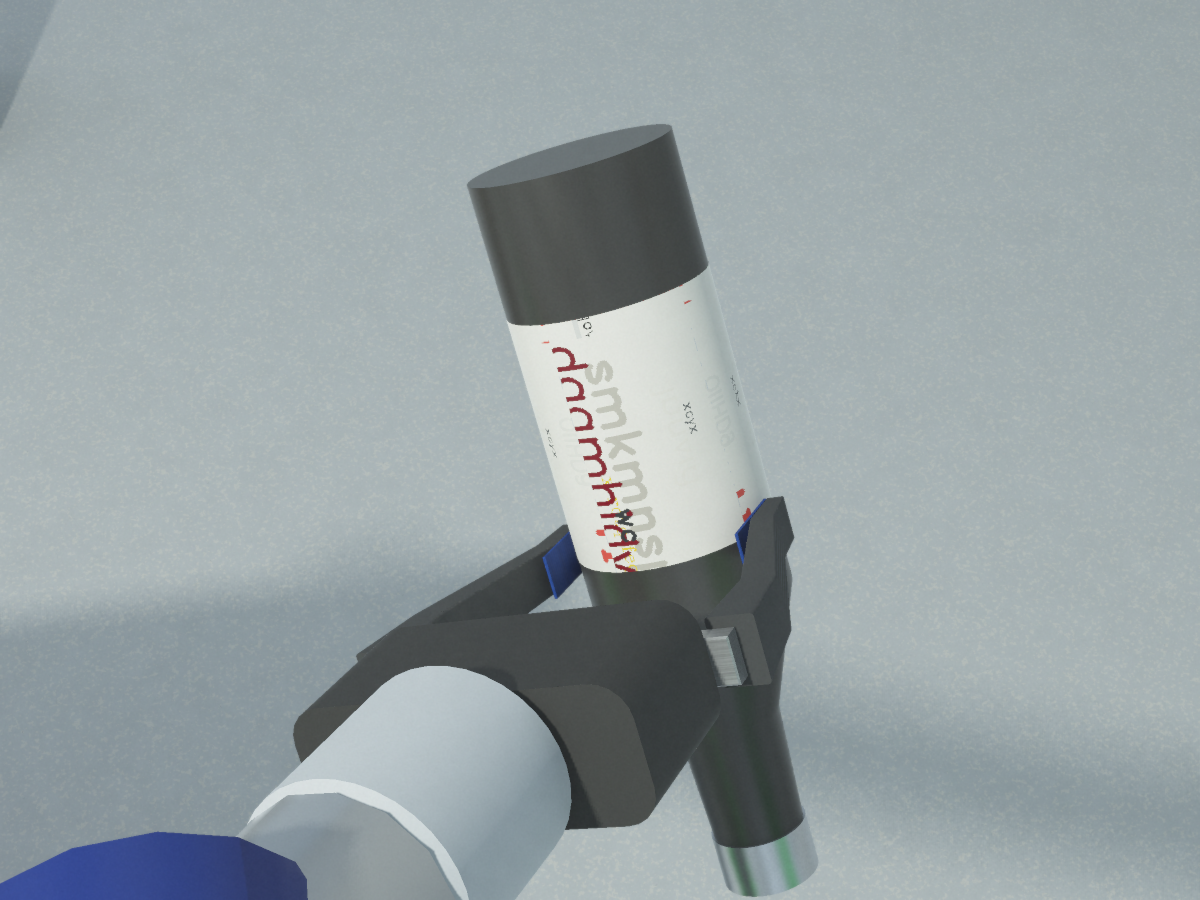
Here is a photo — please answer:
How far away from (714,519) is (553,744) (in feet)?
0.416

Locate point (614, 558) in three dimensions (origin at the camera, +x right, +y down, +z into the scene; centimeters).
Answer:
(0.4, 3.1, 57.1)

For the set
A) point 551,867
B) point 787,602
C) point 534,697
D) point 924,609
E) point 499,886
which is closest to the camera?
point 499,886

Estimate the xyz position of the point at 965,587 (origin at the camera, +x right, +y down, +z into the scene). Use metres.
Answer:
(0.379, 0.143, 2.082)

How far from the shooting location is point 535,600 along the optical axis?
586mm

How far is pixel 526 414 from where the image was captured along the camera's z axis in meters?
2.240

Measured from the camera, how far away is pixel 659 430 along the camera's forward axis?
0.555 metres

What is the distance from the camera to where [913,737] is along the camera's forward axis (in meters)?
1.948

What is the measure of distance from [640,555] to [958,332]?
72.41 inches

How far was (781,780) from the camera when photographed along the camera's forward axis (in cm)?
60.5

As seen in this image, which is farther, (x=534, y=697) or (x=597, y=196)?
(x=597, y=196)

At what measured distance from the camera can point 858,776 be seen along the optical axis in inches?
75.40

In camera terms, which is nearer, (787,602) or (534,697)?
(534,697)

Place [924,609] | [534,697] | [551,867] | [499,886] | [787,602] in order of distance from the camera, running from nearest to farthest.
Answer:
[499,886] < [534,697] < [787,602] < [551,867] < [924,609]

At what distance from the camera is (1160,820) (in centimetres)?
189.0

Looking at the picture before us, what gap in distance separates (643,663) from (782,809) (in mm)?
162

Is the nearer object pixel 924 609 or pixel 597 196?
pixel 597 196

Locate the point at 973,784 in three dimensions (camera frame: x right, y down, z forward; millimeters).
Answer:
(356, 319, 1912)

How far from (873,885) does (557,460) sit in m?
1.346

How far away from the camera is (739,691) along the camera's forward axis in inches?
23.09

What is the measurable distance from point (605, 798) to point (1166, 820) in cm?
154.8

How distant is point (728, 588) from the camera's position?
0.570m

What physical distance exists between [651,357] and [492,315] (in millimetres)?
1811
